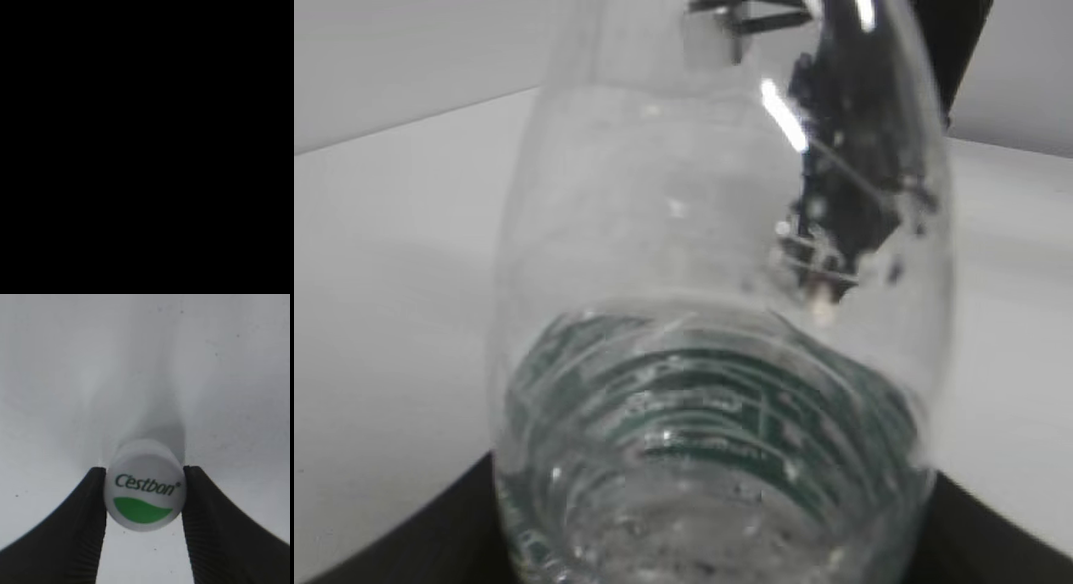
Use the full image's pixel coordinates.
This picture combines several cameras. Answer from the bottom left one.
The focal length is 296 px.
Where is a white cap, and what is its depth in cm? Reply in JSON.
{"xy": [145, 492], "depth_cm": 10.4}
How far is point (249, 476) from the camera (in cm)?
12.2
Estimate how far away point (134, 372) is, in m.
0.109
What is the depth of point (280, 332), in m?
0.105
